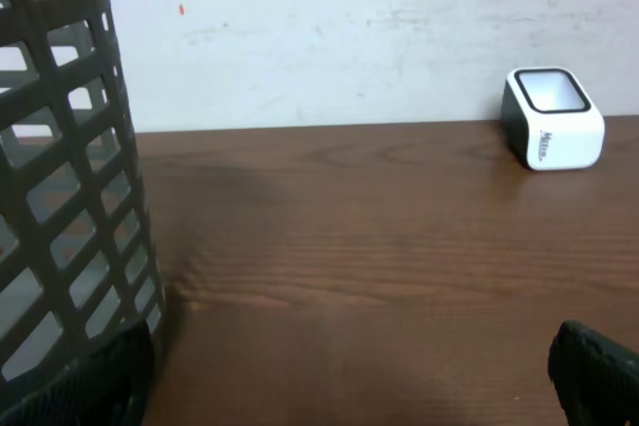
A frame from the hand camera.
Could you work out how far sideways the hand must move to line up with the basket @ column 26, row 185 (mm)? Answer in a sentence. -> The left/right displacement of the basket @ column 26, row 185 relative to the tool tip is 108 millimeters left.
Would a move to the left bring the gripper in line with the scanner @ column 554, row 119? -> nope
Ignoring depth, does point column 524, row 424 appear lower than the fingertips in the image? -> Yep.
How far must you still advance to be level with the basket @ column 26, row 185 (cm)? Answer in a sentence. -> Along the gripper's pointing direction, the basket @ column 26, row 185 lies ahead of the fingertips by 5.5 centimeters.
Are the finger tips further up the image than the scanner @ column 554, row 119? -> Nope.
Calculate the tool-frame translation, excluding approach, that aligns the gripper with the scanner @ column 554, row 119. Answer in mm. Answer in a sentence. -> The sideways and vertical offset from the gripper's axis to the scanner @ column 554, row 119 is 222 millimeters right and 48 millimeters down.
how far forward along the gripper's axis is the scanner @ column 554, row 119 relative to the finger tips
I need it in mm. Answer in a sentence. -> Counting only the direction the gripper points, the scanner @ column 554, row 119 is ahead of the jaw tips by 367 millimeters.
